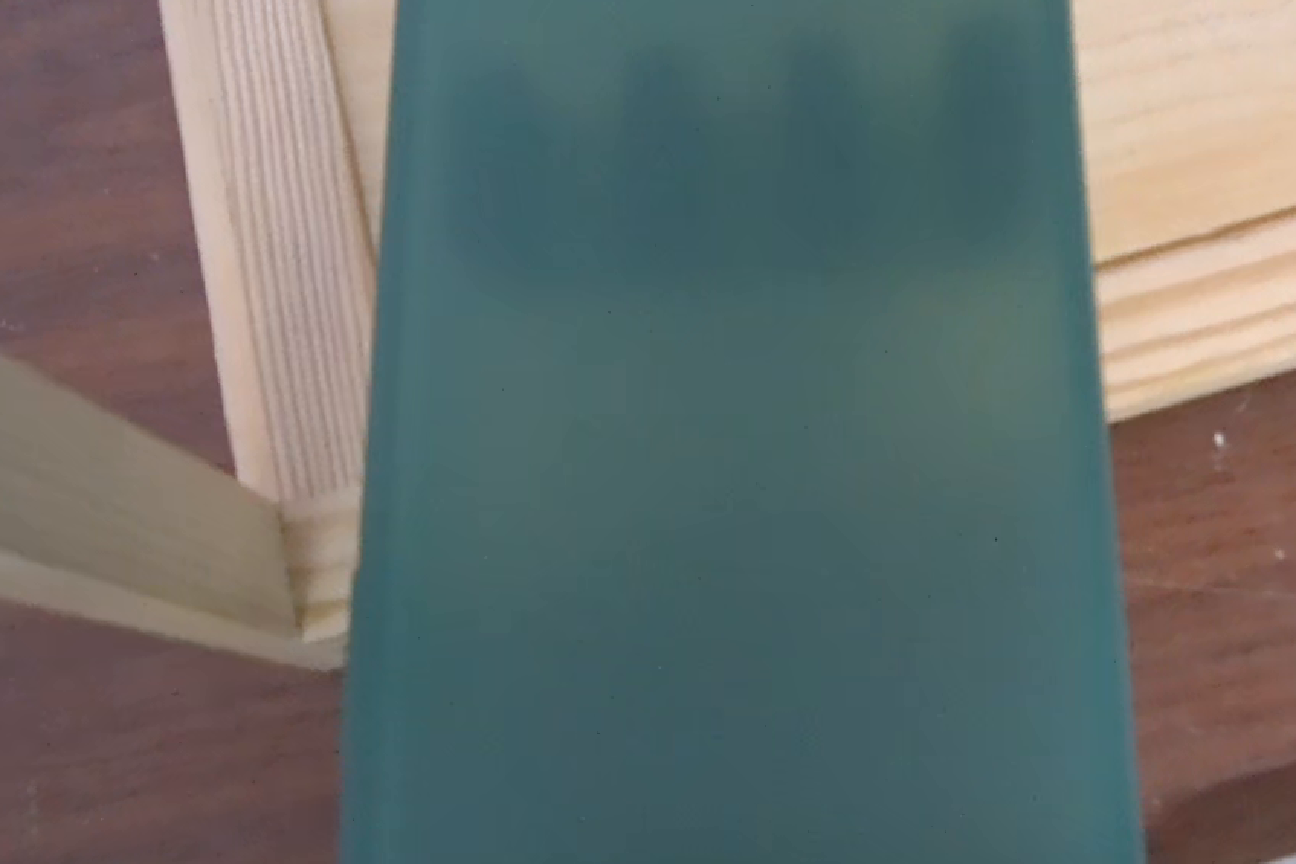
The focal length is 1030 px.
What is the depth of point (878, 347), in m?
0.09
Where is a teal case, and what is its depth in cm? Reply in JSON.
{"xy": [686, 46], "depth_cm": 10.3}
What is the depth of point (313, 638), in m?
0.15
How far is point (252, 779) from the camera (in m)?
0.16
